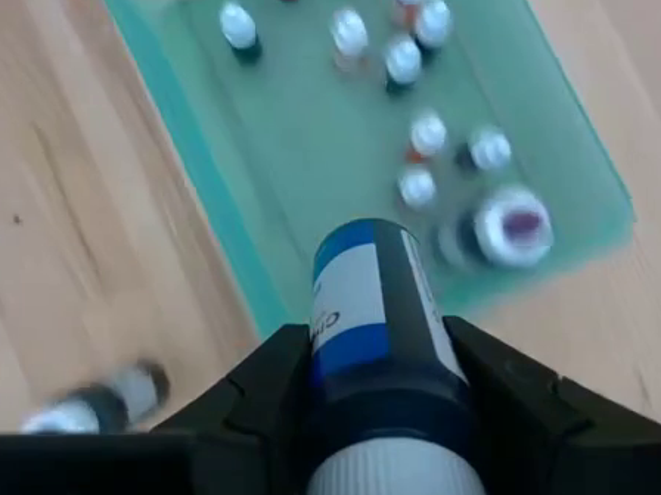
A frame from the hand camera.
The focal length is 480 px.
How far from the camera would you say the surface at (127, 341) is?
29.0cm
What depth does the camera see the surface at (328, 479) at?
6.5cm
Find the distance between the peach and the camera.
no peach visible
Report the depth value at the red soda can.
red soda can not found
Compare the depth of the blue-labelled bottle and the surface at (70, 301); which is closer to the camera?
the blue-labelled bottle
